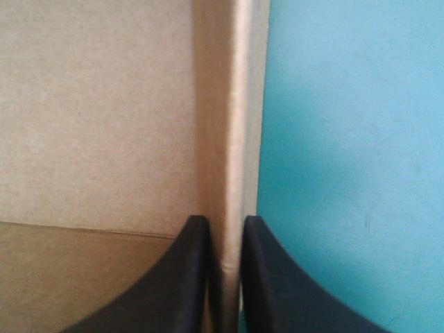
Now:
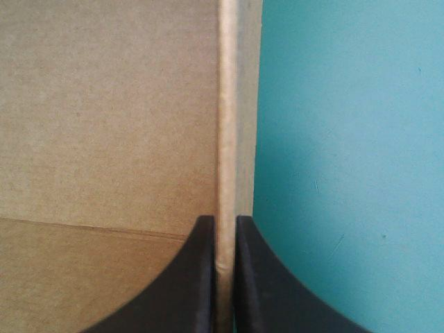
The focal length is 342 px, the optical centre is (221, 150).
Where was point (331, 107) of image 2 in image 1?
[427, 62]
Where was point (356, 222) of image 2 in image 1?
[422, 297]
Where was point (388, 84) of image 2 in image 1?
out of view
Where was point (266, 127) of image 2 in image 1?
[274, 89]
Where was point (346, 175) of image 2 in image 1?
[424, 212]
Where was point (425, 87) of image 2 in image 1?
out of view
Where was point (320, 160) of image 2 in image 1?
[377, 174]
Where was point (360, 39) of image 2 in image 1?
out of view
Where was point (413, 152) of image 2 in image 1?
out of view
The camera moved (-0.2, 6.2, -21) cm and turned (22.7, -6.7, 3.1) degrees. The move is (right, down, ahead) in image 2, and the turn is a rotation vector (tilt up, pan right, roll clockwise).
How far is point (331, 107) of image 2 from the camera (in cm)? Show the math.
Same point in image 1: (427, 62)
Lens distortion: small
Corrected for the turn = (427, 62) rotated by (-22.7, 6.7, -3.1) degrees = (477, 186)
Parallax in x = 477 - 331 = 146 px
Pixels from centre = 477 - 221 = 256 px
Depth = (focal length * move right - pixels from centre * move ahead) / parallax = (342 * (-0.2) - 256 * (-21)) / 146 = (-68.4 - (-5376)) / 146 = 5307.6 / 146 = 36.4 cm
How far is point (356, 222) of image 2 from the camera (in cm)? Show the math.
Same point in image 1: (422, 297)
Lens distortion: small
Corrected for the turn = (422, 297) rotated by (-22.7, 6.7, -3.1) degrees = (579, 514)
Parallax in y = 514 - 222 = 292 px
Pixels from centre = 514 - 150 = 364 px
Depth = (focal length * move down - pixels from centre * move ahead) / parallax = (342 * 6.2 - 364 * (-21)) / 292 = (2120.4 - (-7644)) / 292 = 9764.4 / 292 = 33.4 cm
